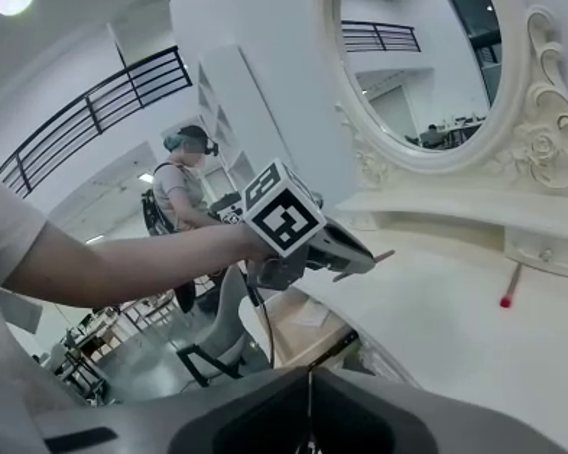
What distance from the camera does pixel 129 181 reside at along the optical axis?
150.45 inches

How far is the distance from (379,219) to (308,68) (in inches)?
26.08

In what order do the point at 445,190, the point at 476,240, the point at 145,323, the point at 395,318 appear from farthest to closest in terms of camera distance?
the point at 145,323 → the point at 445,190 → the point at 476,240 → the point at 395,318

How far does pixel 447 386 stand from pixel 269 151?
1.371 metres

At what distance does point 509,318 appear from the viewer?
19.6 cm

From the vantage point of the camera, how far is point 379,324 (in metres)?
0.325

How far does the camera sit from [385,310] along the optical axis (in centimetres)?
34.8

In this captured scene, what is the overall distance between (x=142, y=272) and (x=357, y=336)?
1.478 feet

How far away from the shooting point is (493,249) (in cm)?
33.0

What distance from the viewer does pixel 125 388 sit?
1.828 m

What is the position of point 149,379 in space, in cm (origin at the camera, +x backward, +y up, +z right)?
(-181.4, -152.9, -148.0)

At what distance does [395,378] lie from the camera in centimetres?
32.9

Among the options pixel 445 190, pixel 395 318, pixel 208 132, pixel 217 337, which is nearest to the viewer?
pixel 395 318

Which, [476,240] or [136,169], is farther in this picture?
[136,169]

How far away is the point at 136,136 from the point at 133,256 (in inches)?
141.06

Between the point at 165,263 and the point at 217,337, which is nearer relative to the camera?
the point at 165,263

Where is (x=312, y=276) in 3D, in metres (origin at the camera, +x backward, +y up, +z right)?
(-0.587, -0.137, 0.078)

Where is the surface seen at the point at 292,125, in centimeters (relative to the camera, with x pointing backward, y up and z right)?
(-114.4, 54.6, 3.7)

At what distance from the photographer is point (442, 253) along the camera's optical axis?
406 mm

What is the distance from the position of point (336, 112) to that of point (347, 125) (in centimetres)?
7.3

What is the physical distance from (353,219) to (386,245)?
7.45 inches

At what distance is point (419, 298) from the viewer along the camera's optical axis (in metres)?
0.329

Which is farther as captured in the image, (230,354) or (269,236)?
(230,354)
